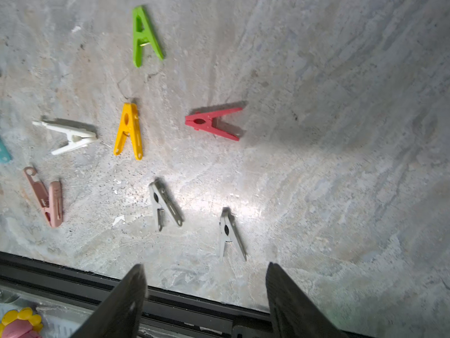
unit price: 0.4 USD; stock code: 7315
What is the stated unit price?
The stated unit price is 0.4 USD.

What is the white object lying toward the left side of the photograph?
The white object is a clothespin.

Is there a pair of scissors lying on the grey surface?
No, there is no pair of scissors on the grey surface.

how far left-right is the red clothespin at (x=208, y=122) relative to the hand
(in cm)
0.5 centimetres to the right.

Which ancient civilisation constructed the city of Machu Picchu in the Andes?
Machu Picchu was constructed by the Inca civilisation.

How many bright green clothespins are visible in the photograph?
One clothespin.

